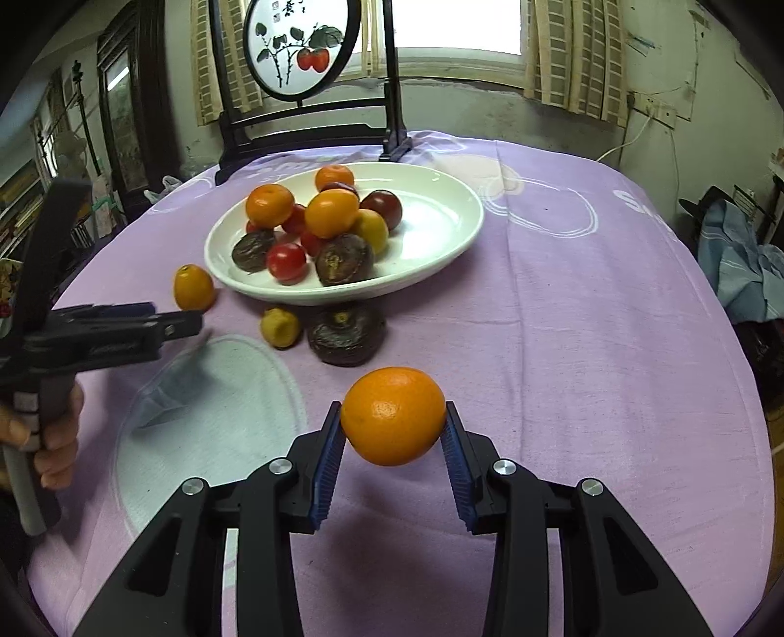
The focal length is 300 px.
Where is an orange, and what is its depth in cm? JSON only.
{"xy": [393, 414], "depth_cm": 9.5}
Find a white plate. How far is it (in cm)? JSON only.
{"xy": [442, 211], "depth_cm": 28.2}
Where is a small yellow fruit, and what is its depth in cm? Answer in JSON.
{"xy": [279, 326], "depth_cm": 17.9}
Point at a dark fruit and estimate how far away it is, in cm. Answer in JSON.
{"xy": [344, 259], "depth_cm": 19.2}
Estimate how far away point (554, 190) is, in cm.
32.3
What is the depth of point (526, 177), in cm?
34.9
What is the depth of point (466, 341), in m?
0.19
